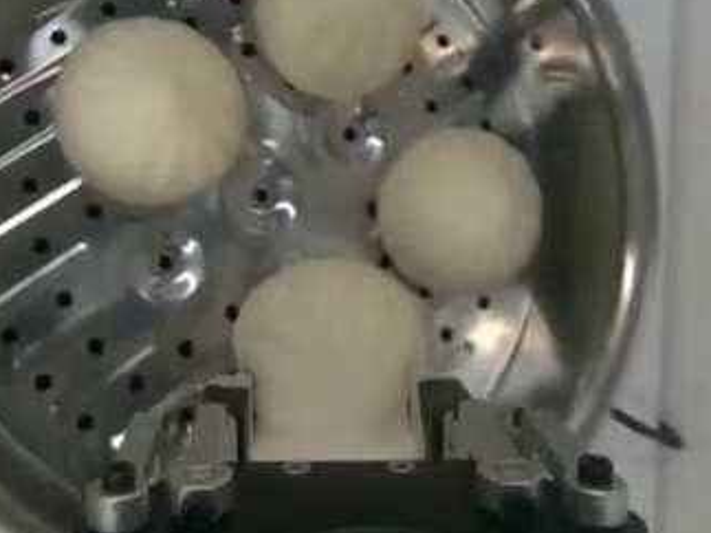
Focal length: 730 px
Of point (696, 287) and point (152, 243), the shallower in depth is point (152, 243).
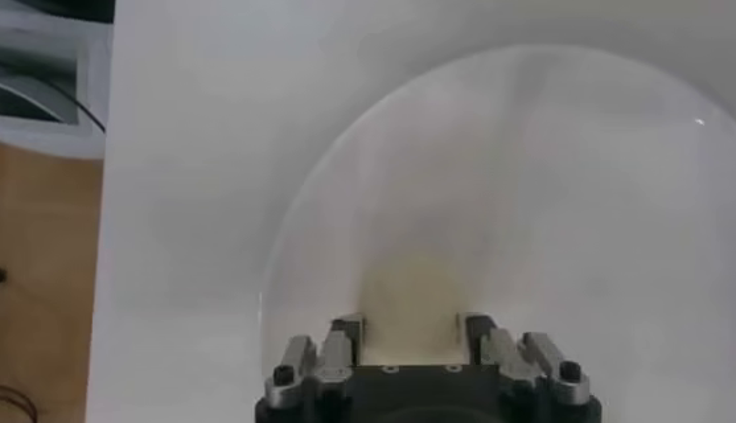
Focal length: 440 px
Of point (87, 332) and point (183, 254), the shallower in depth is point (183, 254).
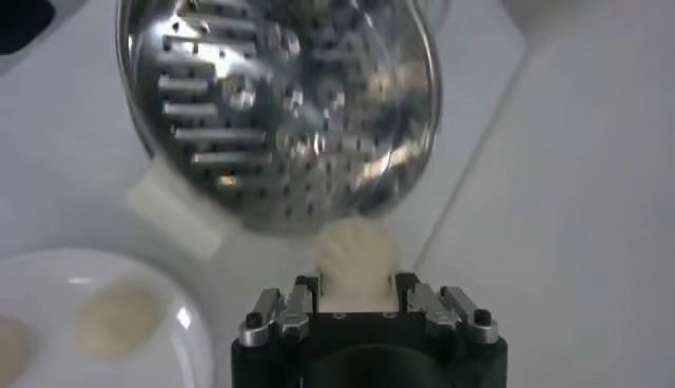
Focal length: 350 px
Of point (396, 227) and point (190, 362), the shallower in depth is point (190, 362).
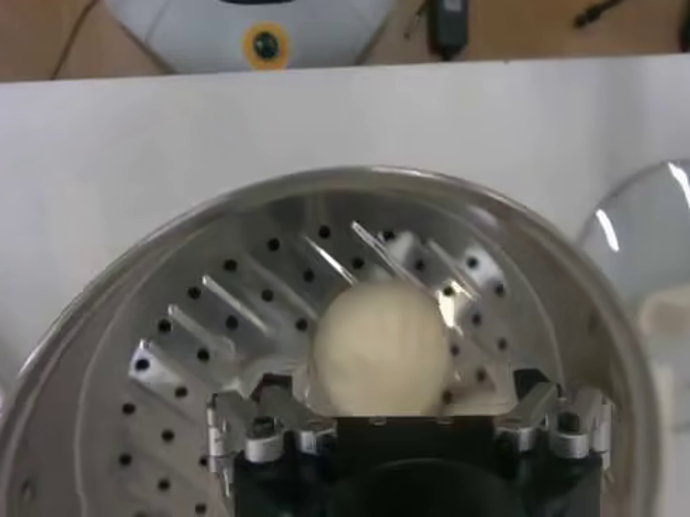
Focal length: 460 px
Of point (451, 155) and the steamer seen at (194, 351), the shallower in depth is the steamer seen at (194, 351).
